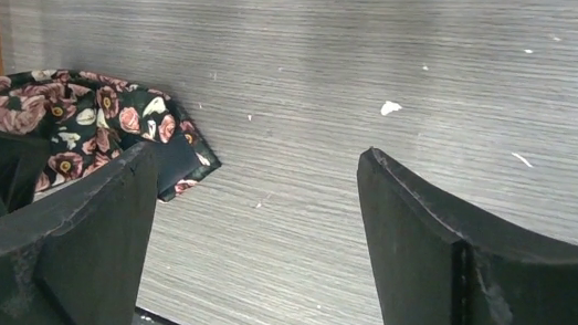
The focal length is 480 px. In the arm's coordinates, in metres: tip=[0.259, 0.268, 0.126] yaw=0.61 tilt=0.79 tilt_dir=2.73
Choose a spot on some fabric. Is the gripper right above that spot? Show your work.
Fabric: pixel (94, 112)
Where the gripper would land: (361, 93)
Offset right in the picture ≈ -0.167 m
Offset up in the picture ≈ -0.025 m
Picture right, in the arm's axes = (cos(yaw), sin(yaw)) = (cos(0.61), sin(0.61)) = (0.820, 0.573)
Picture up, in the arm's axes = (-sin(yaw), cos(yaw)) = (-0.573, 0.820)
Move = offset right · picture right + offset up · picture up = -0.167 · (0.820, 0.573) + (-0.025) · (-0.573, 0.820) = (-0.123, -0.116) m
Target = tip + move = (0.259, 0.268) + (-0.123, -0.116) = (0.136, 0.152) m
Length of the move = √((-0.123)² + (-0.116)²) = 0.169 m
Lined up (within 0.02 m)? 0.169 ≥ 0.02, so no
